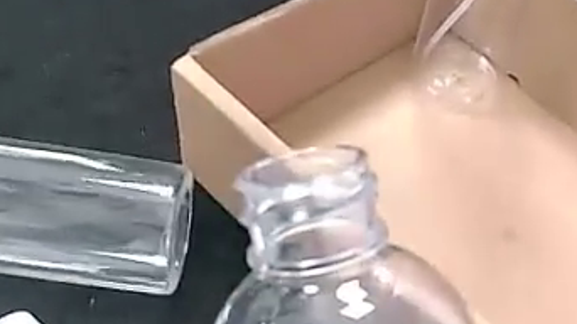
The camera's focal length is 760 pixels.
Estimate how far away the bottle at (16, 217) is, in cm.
24.0
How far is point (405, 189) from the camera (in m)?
0.299
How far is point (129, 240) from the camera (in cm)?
23.7
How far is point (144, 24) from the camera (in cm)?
33.6
